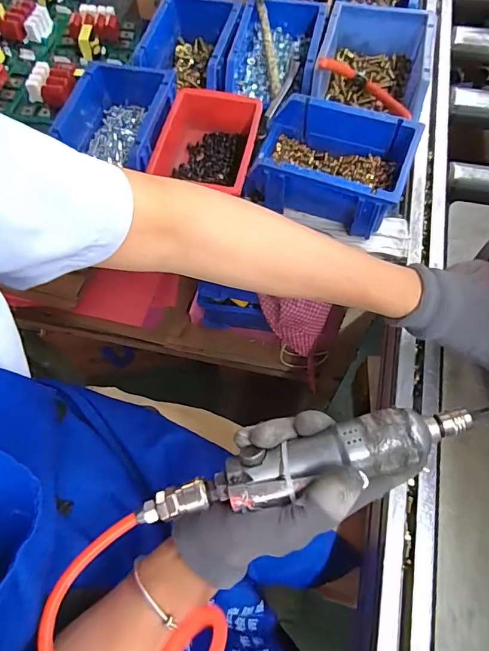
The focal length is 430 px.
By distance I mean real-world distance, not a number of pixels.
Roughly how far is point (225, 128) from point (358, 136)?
160mm

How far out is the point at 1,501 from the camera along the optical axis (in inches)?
10.55

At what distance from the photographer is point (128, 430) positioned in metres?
0.450

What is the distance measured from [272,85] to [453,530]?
508mm

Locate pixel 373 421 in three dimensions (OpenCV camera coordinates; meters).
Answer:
(0.089, 0.067, 0.297)

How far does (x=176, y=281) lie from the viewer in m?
0.824

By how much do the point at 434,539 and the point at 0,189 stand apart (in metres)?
0.405

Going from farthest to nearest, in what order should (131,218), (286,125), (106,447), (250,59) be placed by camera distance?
(250,59), (286,125), (106,447), (131,218)

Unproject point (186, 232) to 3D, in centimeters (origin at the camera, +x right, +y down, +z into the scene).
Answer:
(-4.3, -7.0, 31.8)

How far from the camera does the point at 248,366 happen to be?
2.641 feet

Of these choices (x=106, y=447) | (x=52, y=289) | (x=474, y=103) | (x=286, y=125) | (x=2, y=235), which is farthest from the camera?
(x=52, y=289)

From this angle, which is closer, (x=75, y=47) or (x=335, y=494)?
(x=335, y=494)

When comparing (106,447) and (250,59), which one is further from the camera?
(250,59)

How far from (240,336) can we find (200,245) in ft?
1.589

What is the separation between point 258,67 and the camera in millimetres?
538

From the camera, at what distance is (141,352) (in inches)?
41.82

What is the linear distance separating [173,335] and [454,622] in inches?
23.97

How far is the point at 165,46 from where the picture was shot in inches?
23.05

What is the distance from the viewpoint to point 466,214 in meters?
0.506

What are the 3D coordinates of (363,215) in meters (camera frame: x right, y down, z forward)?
(0.117, -0.108, 0.420)

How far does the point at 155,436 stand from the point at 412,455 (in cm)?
26.7

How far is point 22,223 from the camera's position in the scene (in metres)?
0.242

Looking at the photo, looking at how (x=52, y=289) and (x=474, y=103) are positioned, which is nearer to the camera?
(x=474, y=103)
